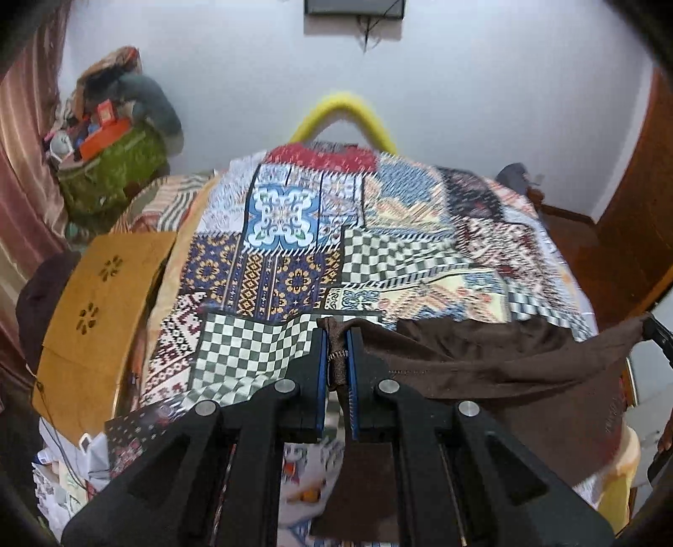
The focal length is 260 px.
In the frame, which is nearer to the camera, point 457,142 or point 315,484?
point 315,484

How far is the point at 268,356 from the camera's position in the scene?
0.35 meters

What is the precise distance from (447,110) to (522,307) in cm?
116.4

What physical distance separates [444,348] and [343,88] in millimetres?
1170

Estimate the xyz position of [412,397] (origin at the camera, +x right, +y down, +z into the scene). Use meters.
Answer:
(0.023, 0.039, 0.071)

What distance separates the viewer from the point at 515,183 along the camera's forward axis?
1120 mm

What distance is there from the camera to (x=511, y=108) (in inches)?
36.44

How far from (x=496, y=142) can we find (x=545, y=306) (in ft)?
4.20

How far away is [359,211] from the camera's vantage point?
0.46 metres

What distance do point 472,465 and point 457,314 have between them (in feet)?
0.86

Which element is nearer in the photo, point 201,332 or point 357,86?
point 201,332

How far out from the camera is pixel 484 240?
1.472ft

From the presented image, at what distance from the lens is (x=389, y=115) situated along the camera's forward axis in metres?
1.07

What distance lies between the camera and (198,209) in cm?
47.2

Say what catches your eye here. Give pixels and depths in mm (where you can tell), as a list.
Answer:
- brown garment (483, 353): 241 mm
- screen (354, 7)

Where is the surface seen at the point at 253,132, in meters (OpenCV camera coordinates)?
(-0.425, -0.708, 1.132)

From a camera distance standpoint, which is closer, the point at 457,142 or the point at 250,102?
the point at 250,102

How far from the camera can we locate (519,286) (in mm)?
298
